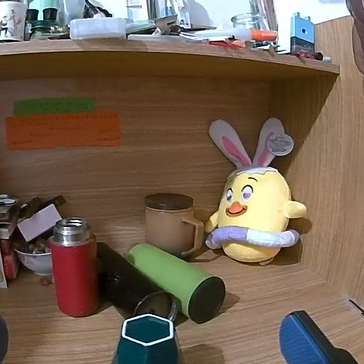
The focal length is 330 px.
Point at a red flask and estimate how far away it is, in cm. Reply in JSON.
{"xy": [73, 274], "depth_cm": 41.5}
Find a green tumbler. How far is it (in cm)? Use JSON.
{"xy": [178, 282], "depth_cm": 42.9}
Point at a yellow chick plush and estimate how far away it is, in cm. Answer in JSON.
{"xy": [257, 218], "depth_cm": 54.7}
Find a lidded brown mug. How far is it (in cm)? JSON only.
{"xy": [172, 223], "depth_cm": 57.3}
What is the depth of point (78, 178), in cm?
60.7
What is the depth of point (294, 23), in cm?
45.1
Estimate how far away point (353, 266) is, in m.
0.451
